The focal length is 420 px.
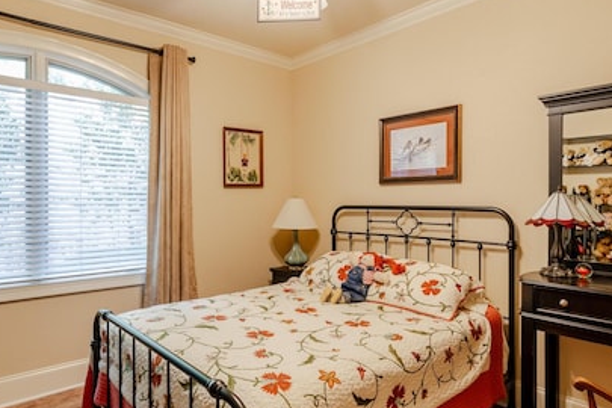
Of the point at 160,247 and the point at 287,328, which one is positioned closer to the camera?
the point at 287,328

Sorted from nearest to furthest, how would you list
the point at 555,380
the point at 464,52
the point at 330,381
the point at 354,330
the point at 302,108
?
the point at 330,381 → the point at 354,330 → the point at 555,380 → the point at 464,52 → the point at 302,108

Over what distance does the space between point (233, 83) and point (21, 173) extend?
1831mm

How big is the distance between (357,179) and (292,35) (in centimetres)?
135

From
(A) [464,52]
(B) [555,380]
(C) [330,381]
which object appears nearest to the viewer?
(C) [330,381]

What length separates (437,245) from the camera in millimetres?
3076

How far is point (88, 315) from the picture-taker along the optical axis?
3.01 metres

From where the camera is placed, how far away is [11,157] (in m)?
2.68

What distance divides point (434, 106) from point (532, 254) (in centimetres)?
121

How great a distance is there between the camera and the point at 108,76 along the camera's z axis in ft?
10.1

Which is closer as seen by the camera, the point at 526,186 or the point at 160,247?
the point at 526,186

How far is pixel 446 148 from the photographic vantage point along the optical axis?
118 inches

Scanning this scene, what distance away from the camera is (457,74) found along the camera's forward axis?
2.96 metres

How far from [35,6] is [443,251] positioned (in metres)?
3.24

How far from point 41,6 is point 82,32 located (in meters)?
0.27

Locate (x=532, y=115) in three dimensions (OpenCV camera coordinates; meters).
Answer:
(1.37, -0.54, 2.61)

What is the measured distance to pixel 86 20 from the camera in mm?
2960

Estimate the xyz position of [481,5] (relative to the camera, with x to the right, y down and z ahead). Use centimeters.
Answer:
(115, -131, 283)

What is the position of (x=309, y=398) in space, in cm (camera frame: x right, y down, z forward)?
(1, 66, 143)

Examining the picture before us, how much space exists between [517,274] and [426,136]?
3.68 ft

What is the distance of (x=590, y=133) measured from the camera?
7.74 ft

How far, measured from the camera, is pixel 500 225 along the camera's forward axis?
2739mm
